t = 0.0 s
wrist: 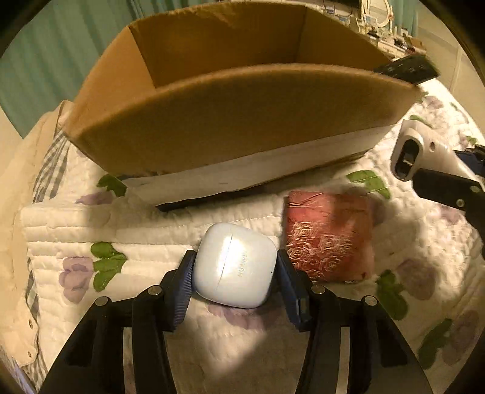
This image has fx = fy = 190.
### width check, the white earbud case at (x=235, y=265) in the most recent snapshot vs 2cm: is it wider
Yes.

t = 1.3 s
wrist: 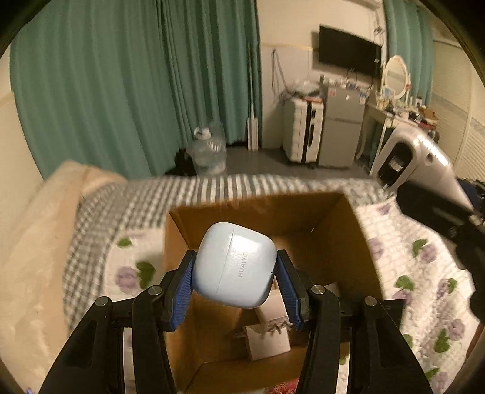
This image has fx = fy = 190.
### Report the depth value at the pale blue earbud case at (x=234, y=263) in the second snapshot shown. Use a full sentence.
Seen from the camera, the pale blue earbud case at (x=234, y=263) in the second snapshot shown lies at a depth of 10.0cm.

